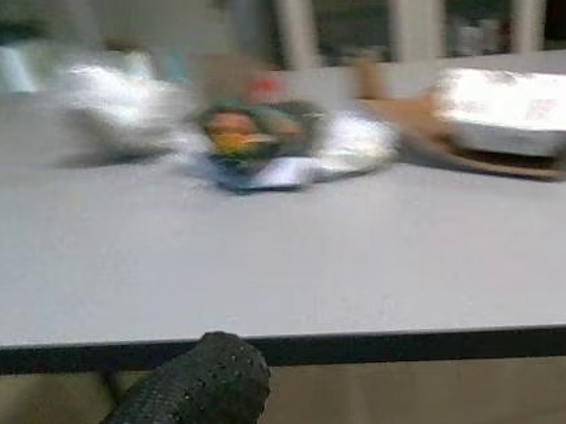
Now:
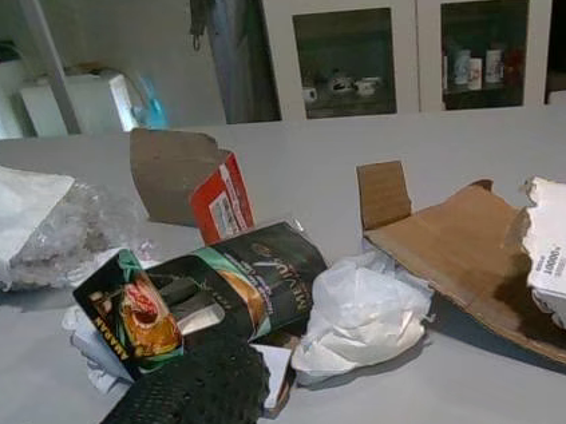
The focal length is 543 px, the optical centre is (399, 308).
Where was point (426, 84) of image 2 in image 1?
[427, 51]
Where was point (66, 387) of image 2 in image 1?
[184, 185]
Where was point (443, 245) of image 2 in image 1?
[408, 114]
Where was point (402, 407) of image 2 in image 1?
[376, 183]
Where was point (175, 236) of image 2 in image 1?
hidden
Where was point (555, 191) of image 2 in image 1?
[471, 71]
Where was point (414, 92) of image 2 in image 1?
[416, 59]
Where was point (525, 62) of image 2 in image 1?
[517, 29]
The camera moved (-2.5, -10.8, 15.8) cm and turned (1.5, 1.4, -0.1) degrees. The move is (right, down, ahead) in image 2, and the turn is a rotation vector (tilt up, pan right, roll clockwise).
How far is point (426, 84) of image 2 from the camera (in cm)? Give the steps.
Match in image 1: (427, 51)
Lens distortion: small
Corrected for the turn = (427, 51) rotated by (-1.5, -1.4, 0.1) degrees = (414, 68)
Shift in y = 68 − 84 = -16 px
Pixels from centre = 68 − 308 = -240 px
Depth = (focal length × move down − pixels from centre × move ahead) / shift = (543 × (-10.8) − (-240) × 15.8) / (-16) = (-5864.4 − (-3792)) / (-16) = -2072.4 / (-16) = 129.5 cm
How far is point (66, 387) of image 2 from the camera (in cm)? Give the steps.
Match in image 1: (184, 185)
Lens distortion: small
Corrected for the turn = (184, 185) rotated by (-1.5, -1.4, 0.1) degrees = (170, 198)
Shift in y = 198 − 387 = -189 px
Pixels from centre = 198 − 308 = -110 px
Depth = (focal length × move down − pixels from centre × move ahead) / shift = (543 × (-10.8) − (-110) × 15.8) / (-189) = (-5864.4 − (-1738)) / (-189) = -4126.4 / (-189) = 21.8 cm
